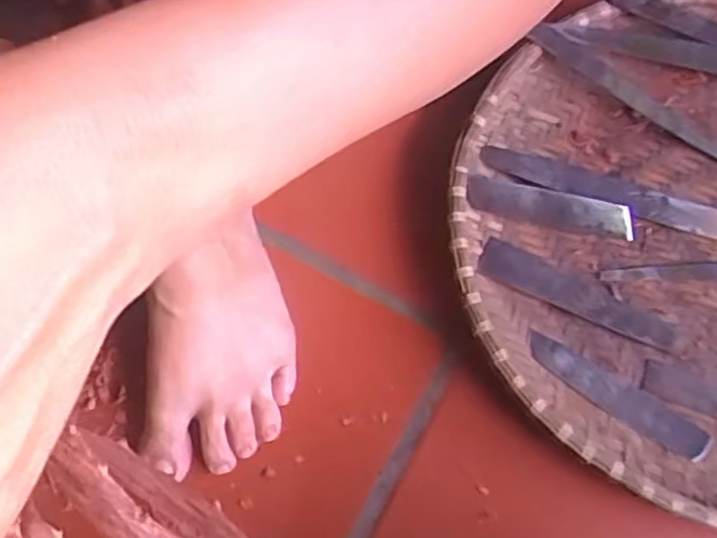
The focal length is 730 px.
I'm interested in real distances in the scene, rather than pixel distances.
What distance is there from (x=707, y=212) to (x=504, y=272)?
131 mm

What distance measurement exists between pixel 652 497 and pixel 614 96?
25.0 centimetres

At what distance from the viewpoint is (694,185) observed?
46.2 cm

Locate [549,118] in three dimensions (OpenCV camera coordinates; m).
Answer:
(0.124, -0.098, 0.481)

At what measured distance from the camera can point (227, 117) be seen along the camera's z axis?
15.7cm

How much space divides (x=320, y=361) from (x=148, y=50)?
31.9 cm

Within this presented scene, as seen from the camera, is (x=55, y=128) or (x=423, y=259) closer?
(x=55, y=128)

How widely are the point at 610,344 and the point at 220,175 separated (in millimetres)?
340

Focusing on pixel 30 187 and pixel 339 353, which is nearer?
pixel 30 187

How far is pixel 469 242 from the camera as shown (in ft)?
1.435

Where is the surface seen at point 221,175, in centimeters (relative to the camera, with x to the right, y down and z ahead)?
(-3.0, -2.0, 15.9)

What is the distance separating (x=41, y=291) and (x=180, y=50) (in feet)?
0.180

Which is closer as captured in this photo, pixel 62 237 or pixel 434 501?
pixel 62 237

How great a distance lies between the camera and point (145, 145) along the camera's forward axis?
0.142 metres

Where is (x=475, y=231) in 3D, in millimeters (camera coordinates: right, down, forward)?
(71, -23, 447)

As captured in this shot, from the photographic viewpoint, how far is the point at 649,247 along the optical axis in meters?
0.459

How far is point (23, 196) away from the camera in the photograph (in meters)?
0.126

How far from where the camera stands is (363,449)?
42.7cm

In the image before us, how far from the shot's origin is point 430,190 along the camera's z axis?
1.488ft

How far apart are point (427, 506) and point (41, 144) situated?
13.45 inches

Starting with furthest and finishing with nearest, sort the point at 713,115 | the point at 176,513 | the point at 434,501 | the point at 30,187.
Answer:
the point at 713,115 > the point at 434,501 > the point at 176,513 > the point at 30,187

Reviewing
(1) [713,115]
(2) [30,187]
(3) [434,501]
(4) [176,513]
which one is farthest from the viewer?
(1) [713,115]

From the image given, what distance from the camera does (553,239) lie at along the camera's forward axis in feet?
1.506
